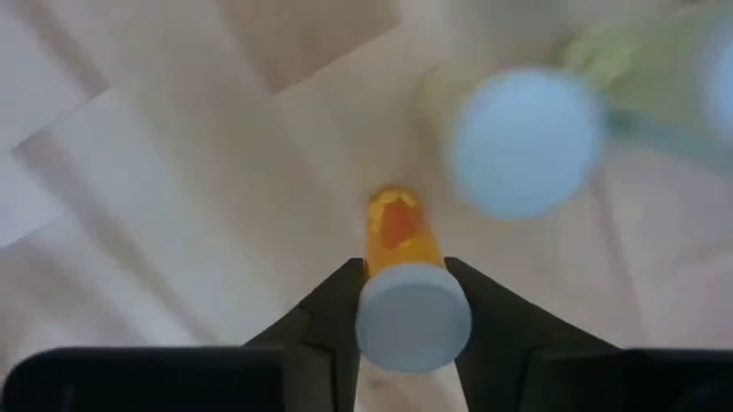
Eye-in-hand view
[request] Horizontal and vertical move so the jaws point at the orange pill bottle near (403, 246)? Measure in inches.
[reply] 0.1 inches left, 0.6 inches up
